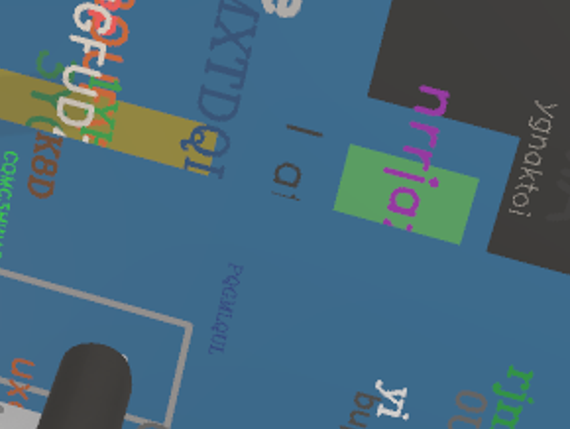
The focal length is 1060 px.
Is the book at (433, 164) less than 560 millimetres out from the lens? Answer in JSON.
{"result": true}
How far is the spot at (22, 121) from me, looking through this camera (mm)? Answer in JSON.
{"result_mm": 257}
From where this photo was taken, how far away is the spot at (248, 363) (mm)? Answer in JSON.
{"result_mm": 265}
what is distance of the spot at (547, 24) to the camera
(in mm) Answer in JSON.
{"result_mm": 230}
What is the depth value of the spot at (42, 215) (mm)? Answer in JSON.
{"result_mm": 263}
